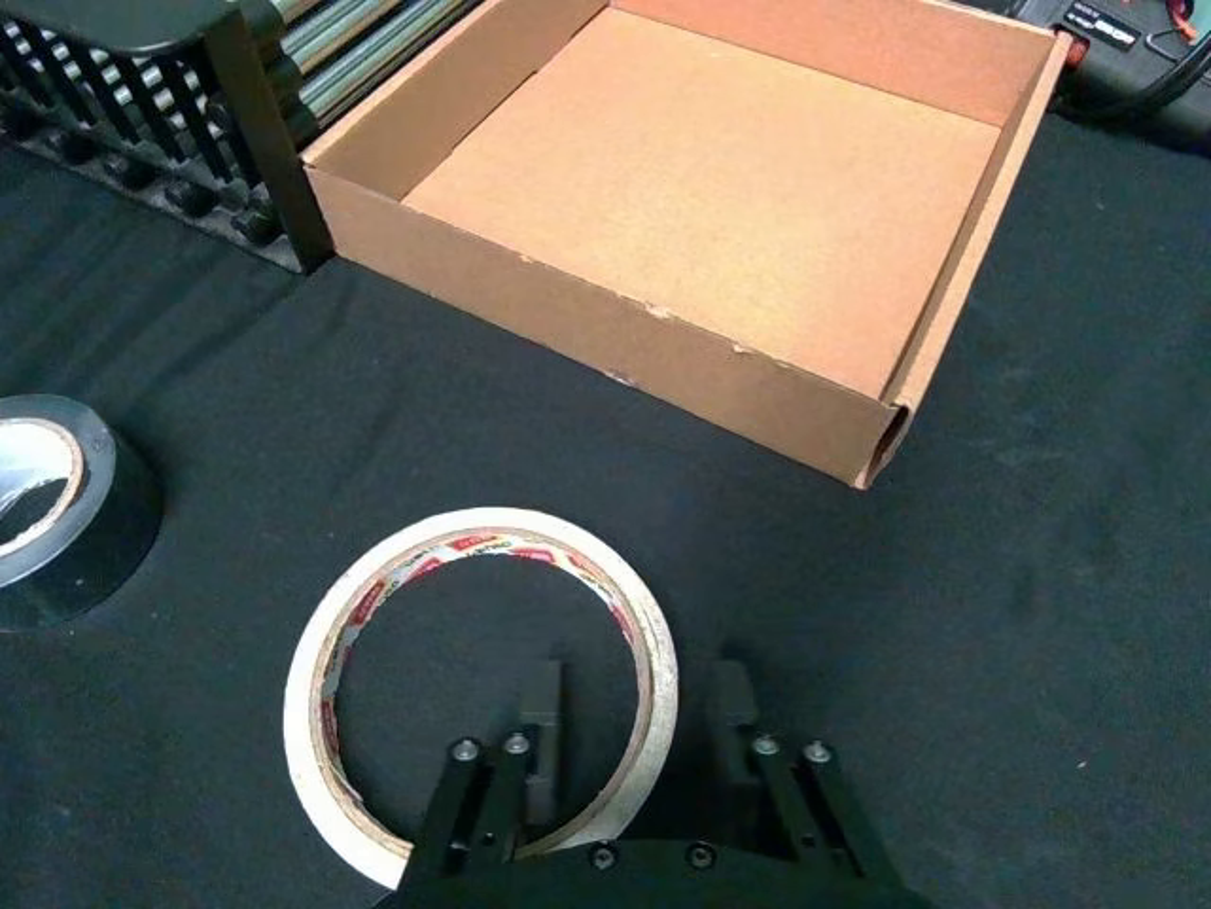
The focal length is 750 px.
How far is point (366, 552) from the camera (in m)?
0.204
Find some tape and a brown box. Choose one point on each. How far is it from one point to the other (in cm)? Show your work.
Tape: pixel (69, 553), depth ~ 18.1 cm
Brown box: pixel (733, 203), depth ~ 27.8 cm
Gap in the image plane ~ 21.5 cm
Depth gap = 27.8 - 18.1 = 9.7 cm
Straight-line distance = sqrt(gap in the image plane**2 + depth gap**2) = sqrt(21.5**2 + 9.7**2) = 23.6 cm
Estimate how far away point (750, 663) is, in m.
0.188
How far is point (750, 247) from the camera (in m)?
0.266
